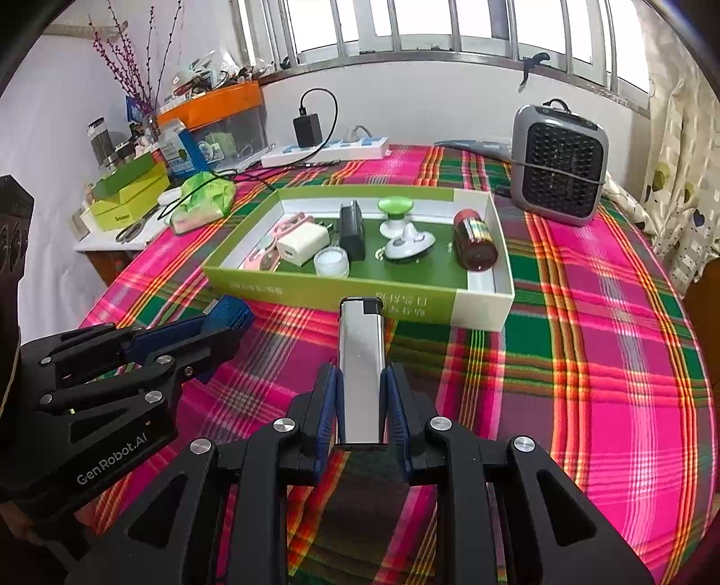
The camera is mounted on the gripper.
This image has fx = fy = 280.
The distance between the lens and the point at (186, 151) is 521 millimeters.
The point at (519, 202) has a depth from the camera of 266 millimeters.
From the viewpoint of this photo, the point at (405, 521) is 102 millimeters away.
Depth-wise, of the point at (439, 468) and the point at (168, 297), the nearer is the point at (439, 468).
The distance from the camera to the point at (500, 233) is 193 millimeters.
In this image, the depth of the point at (414, 260) is roughly 229 millimeters.
Straight-line distance, the point at (405, 521) to the point at (500, 233): 205 millimeters.
